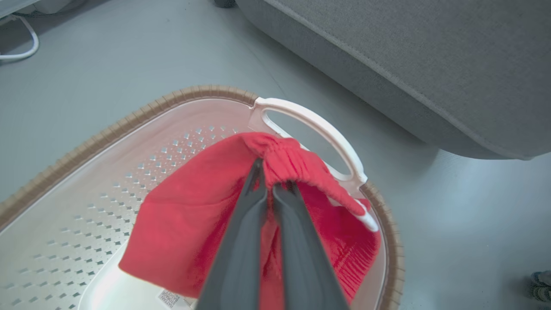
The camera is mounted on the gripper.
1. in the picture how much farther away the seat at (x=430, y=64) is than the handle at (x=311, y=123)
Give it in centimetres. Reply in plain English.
7.0 cm, approximately.
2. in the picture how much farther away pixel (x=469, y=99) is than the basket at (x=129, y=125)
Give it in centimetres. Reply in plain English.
6.5 cm, approximately.
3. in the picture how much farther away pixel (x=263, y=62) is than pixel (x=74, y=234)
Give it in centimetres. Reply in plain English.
25.1 cm, approximately.
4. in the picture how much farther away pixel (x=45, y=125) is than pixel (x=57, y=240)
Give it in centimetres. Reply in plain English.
14.4 cm, approximately.
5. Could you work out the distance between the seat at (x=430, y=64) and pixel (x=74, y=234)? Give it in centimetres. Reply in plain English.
40.0 cm or so.
